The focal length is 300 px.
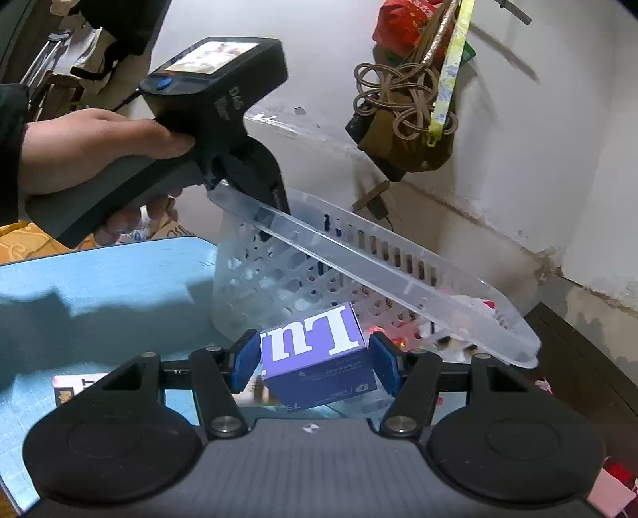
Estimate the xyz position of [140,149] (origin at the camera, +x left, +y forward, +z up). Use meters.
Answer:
(0.096, 0.134, 0.065)

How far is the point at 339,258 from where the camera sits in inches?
7.23

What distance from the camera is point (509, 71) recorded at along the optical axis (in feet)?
2.46

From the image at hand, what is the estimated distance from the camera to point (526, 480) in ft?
0.10

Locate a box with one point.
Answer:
(319, 359)

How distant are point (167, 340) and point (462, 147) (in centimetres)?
101.4

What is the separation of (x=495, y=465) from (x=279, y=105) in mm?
1004

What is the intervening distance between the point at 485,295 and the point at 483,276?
830 millimetres

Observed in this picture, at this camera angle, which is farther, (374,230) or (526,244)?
(526,244)

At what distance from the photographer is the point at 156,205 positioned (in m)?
0.18

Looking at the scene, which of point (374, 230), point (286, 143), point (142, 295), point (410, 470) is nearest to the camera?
point (410, 470)

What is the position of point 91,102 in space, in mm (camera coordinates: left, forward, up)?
(907, 805, 668)

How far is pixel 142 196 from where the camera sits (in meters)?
0.16

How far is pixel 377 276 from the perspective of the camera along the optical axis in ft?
0.58

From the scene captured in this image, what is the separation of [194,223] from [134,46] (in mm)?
739

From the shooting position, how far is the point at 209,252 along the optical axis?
0.41 meters

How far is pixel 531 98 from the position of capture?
0.77 m

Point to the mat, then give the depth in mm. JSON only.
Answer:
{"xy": [100, 279], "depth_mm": 243}
